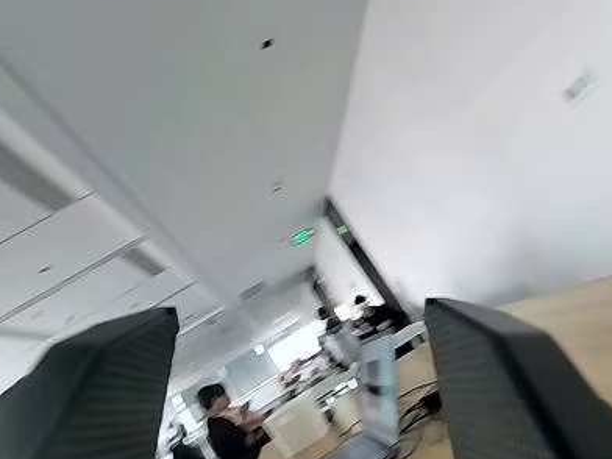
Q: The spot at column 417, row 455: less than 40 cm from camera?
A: No
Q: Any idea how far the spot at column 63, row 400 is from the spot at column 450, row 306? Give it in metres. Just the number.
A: 0.067
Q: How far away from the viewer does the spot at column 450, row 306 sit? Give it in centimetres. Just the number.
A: 8.8
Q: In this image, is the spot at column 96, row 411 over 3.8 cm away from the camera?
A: Yes
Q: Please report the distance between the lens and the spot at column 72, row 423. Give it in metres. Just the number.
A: 0.060
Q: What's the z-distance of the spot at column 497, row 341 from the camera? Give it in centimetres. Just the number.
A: 7.1
